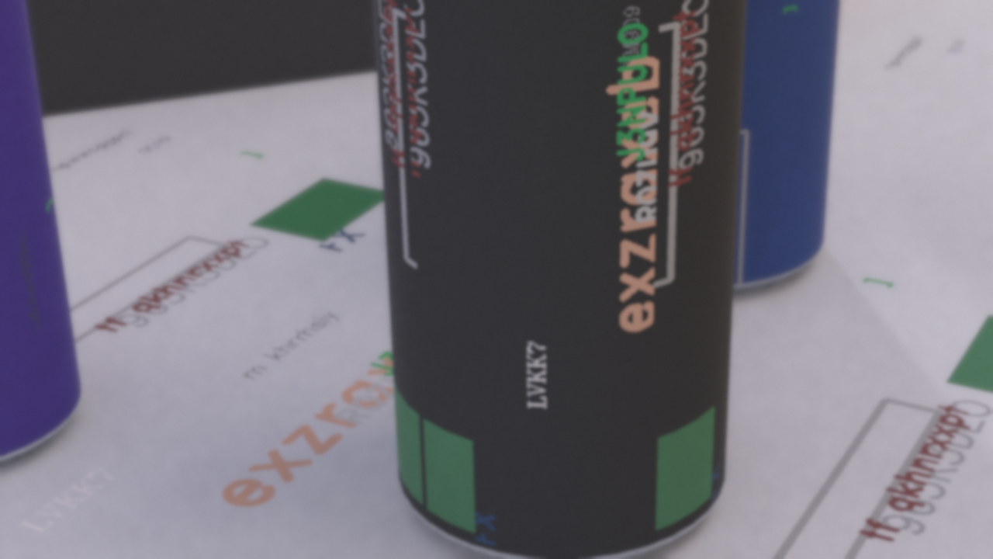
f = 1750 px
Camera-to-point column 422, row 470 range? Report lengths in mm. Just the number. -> 332
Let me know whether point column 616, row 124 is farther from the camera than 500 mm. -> No
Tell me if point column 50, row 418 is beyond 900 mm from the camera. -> No
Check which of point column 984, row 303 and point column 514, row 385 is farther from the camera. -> point column 984, row 303
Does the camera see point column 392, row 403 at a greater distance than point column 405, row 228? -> Yes
